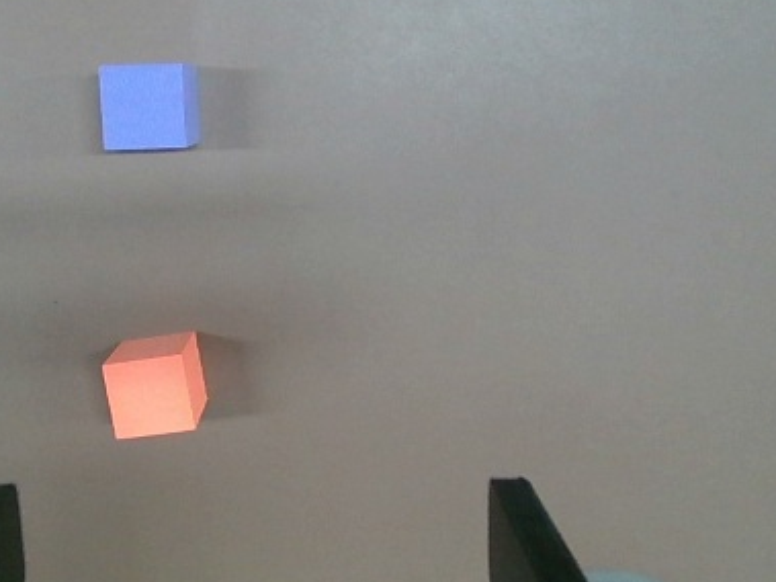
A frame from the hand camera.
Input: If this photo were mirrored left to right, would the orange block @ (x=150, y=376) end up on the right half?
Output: Yes
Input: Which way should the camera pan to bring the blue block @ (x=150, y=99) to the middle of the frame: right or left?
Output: Left
